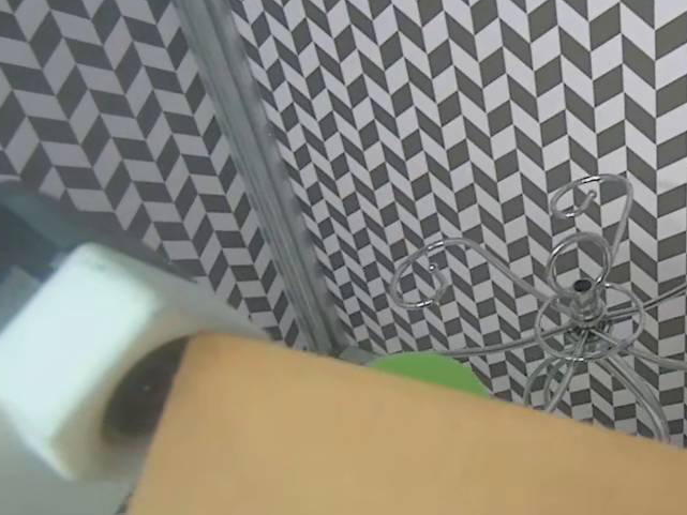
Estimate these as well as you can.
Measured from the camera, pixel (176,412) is 13.6 cm away.
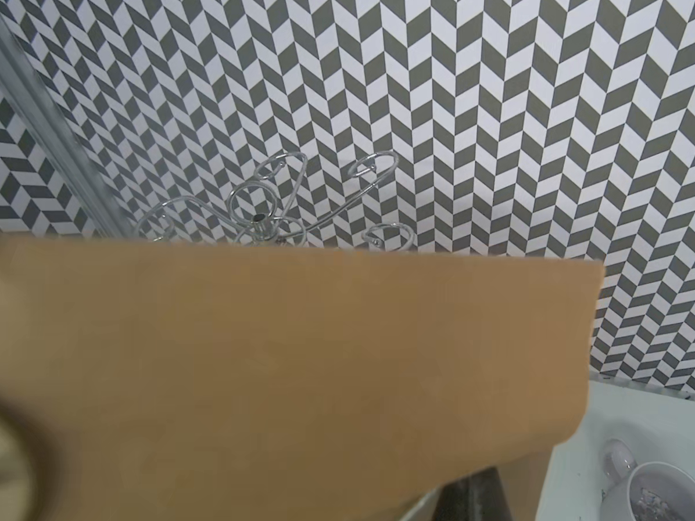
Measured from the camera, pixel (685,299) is 38.9 cm away.
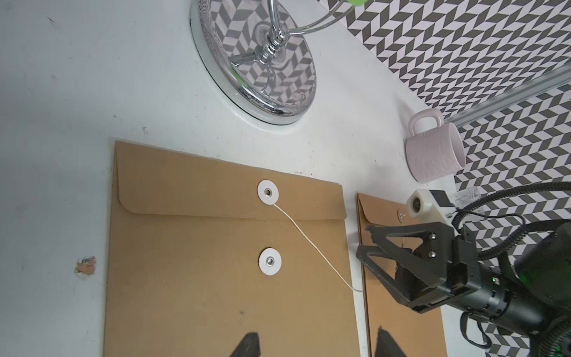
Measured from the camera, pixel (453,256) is 21.6 cm away.
